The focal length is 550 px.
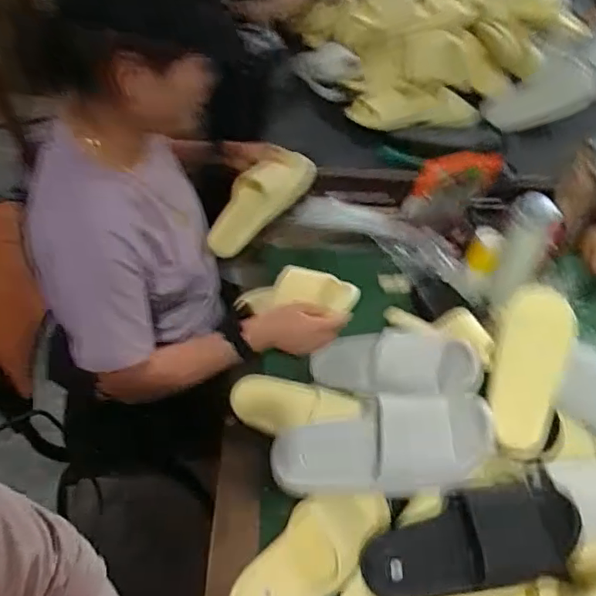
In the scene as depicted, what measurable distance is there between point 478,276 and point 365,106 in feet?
1.555

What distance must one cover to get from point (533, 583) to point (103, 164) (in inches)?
29.45

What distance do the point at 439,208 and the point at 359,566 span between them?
76.8 cm

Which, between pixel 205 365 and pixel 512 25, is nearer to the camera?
pixel 205 365

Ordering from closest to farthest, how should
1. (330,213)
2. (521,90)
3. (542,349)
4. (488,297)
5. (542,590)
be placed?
(542,590) → (542,349) → (488,297) → (330,213) → (521,90)

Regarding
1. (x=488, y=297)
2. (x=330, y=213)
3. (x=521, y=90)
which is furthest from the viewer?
(x=521, y=90)

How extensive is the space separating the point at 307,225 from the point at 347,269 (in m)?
0.154

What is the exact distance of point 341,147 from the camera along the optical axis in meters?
1.264

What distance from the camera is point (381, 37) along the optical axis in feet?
4.204

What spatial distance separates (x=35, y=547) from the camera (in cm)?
36.6

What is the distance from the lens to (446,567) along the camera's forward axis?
63.4cm

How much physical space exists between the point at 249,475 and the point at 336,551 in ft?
0.558

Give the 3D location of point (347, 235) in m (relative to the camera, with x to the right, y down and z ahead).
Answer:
(0.105, -0.131, 1.159)

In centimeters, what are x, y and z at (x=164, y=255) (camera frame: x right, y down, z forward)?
(-20.6, -6.5, 84.2)

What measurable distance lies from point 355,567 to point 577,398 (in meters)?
0.394

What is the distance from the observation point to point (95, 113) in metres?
0.771

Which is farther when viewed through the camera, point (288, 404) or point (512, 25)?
point (512, 25)

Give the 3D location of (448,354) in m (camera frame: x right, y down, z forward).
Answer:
(0.208, 0.078, 0.754)

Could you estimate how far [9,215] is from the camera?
106.0 centimetres

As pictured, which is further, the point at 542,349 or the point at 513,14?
the point at 513,14

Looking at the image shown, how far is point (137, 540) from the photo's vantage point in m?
1.125

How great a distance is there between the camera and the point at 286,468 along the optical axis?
733 millimetres

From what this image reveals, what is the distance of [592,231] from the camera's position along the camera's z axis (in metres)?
1.086
